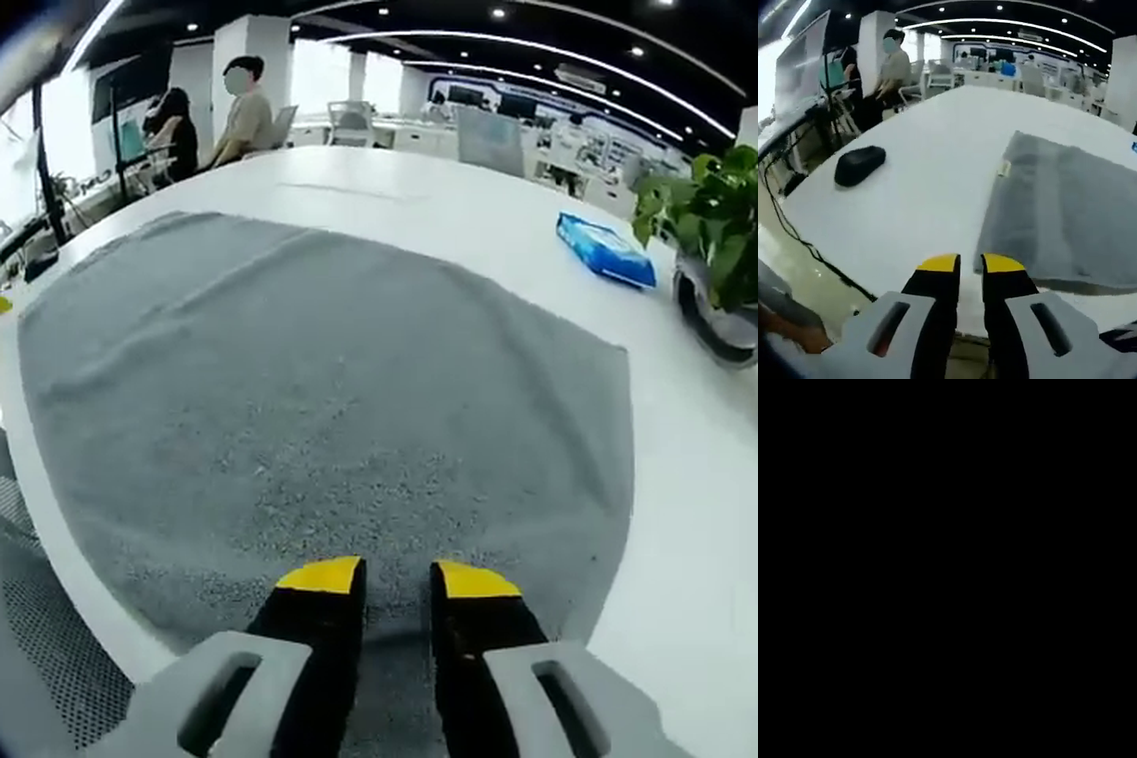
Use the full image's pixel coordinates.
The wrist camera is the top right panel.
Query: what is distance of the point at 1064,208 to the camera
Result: 19.0 cm.
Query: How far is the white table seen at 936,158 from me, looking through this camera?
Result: 28.7 cm.
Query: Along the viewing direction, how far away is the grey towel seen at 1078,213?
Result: 17.9 cm.
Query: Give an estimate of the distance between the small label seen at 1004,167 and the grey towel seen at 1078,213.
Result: 13.9 cm.
